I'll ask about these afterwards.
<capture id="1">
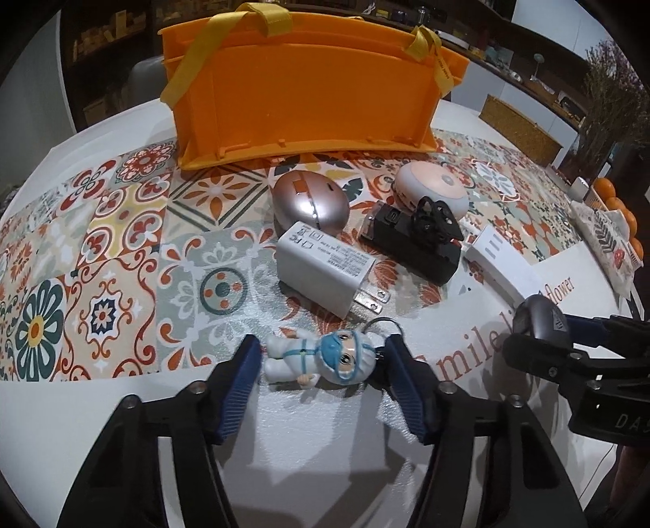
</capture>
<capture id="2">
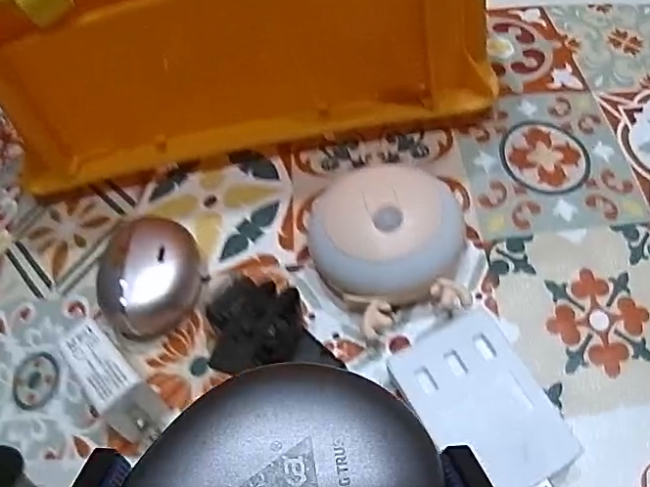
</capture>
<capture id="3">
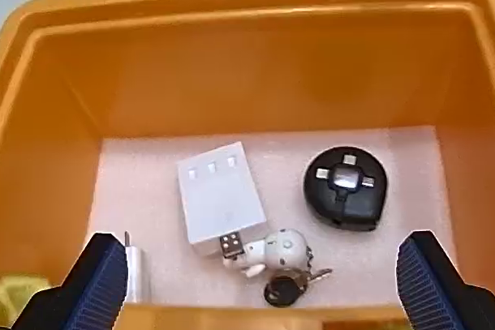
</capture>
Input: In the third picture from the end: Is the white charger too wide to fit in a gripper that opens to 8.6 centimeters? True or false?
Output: false
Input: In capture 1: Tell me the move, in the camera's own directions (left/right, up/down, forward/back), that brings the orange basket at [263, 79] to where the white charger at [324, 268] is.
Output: 4.7 centimeters to the right, 15.0 centimeters down, 3.2 centimeters back
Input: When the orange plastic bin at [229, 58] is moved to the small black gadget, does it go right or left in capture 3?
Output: right
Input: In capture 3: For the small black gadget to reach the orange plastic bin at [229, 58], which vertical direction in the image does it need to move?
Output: up
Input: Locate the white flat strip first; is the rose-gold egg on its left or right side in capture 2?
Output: left
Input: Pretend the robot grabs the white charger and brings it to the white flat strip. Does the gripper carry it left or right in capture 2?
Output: right
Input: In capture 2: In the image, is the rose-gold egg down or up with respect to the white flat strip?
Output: up
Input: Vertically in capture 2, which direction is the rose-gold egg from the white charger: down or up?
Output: up
